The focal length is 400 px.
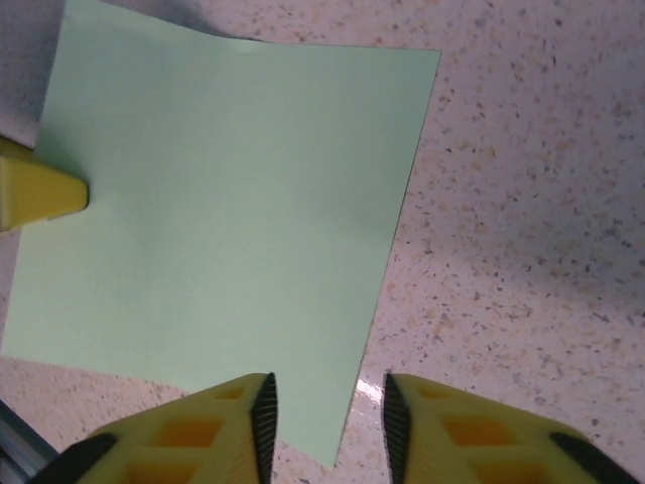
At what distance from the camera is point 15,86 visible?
0.321 metres

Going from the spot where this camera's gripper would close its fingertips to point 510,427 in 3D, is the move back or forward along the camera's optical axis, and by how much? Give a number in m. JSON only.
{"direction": "back", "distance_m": 0.029}

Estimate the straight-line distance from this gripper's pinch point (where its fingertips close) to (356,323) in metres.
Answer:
0.090

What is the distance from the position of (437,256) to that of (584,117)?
0.072 meters

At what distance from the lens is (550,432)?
6.3 cm

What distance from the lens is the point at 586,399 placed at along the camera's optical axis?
0.462 feet

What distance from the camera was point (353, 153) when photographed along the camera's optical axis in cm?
18.2

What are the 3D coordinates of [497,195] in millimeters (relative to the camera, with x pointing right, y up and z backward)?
(68, 20, -154)

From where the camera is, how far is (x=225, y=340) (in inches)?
8.64

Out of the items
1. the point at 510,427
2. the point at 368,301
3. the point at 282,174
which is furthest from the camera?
the point at 282,174

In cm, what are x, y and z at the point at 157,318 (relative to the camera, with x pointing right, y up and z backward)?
(-10.3, -4.5, -24.4)

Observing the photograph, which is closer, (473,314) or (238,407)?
(238,407)

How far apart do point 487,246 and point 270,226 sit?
0.104m

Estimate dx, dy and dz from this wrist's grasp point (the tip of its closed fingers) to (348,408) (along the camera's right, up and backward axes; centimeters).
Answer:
(1.0, -4.2, -9.2)

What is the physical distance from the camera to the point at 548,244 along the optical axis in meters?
0.146

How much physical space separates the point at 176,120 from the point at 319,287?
13.1cm

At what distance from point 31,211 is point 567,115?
23.7 centimetres

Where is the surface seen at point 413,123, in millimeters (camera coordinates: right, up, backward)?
(38, 52, -168)

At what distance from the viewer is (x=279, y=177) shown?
0.201 metres

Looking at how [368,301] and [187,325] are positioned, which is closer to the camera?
[368,301]

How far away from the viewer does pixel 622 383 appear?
13.6 cm

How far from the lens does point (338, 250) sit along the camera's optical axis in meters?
0.186

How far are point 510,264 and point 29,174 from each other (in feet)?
0.720

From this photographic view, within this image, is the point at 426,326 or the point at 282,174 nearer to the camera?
the point at 426,326

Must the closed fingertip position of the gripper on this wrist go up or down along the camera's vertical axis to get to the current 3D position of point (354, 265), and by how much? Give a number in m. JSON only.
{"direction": "up", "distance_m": 0.026}

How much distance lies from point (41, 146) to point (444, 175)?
0.219 metres

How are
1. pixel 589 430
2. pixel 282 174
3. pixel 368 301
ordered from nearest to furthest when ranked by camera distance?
pixel 589 430 < pixel 368 301 < pixel 282 174
